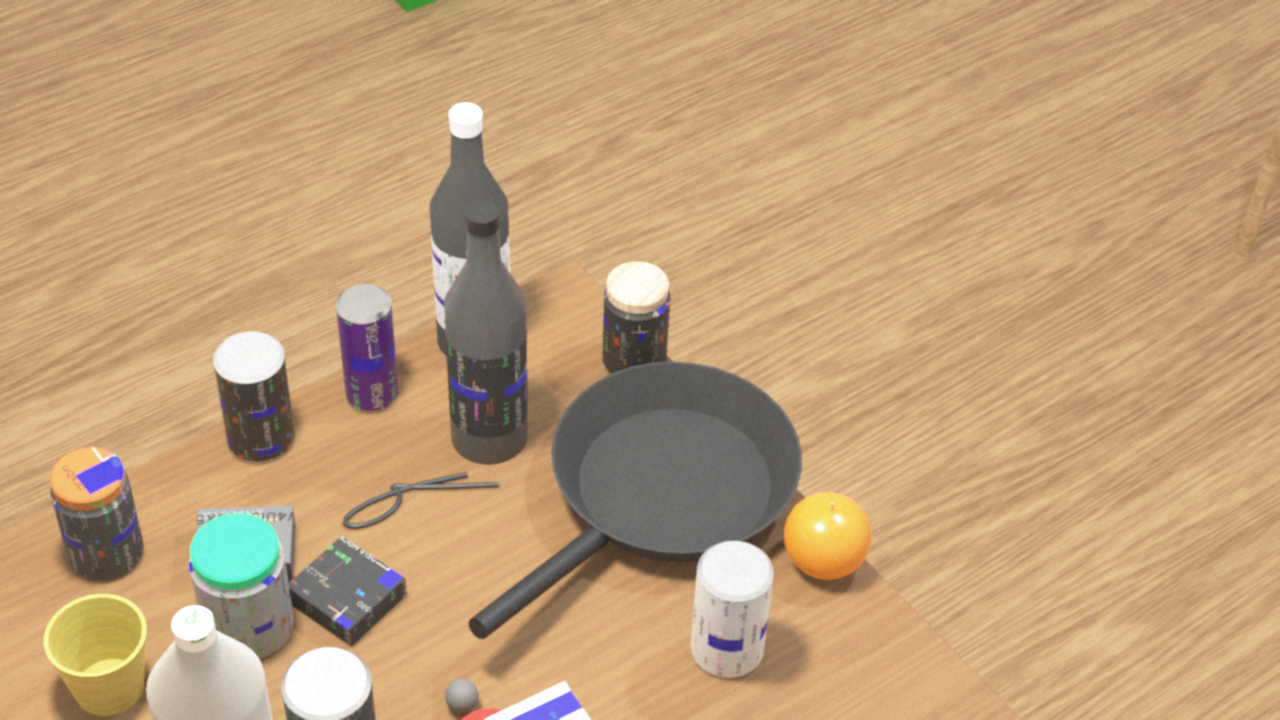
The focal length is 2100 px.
**Which one is farther, camera-wise: the jar seen at [243, 581] or point [509, 204]?
(A) the jar seen at [243, 581]
(B) point [509, 204]**
(B) point [509, 204]

**How far is the box seen at [346, 590] from where the picture was taken?
(A) 122cm
(B) 190cm**
(B) 190cm

**What's the depth of the pan seen at [663, 470] in this frame?
(A) 204cm
(B) 110cm**
(A) 204cm

**Which one is deeper in the image, point [56, 254] or the can seen at [731, 608]?
(A) the can seen at [731, 608]
(B) point [56, 254]**
(B) point [56, 254]

**What's the 3D distance the box seen at [346, 590] to the pan seen at [663, 470]?
(A) 16cm
(B) 4cm
(C) 8cm
(D) 34cm**
(D) 34cm

**Give me the direct distance from the can seen at [731, 608] to the jar seen at [243, 581].
(A) 42cm
(B) 84cm**
(A) 42cm

**What's the length of the vector from point [395, 144] to point [805, 533]?
(A) 403cm
(B) 100cm
(C) 50cm
(D) 201cm**
(D) 201cm

**Work out which of point [805, 533] and point [30, 507] is closer to the camera.
(A) point [30, 507]
(B) point [805, 533]**
(B) point [805, 533]

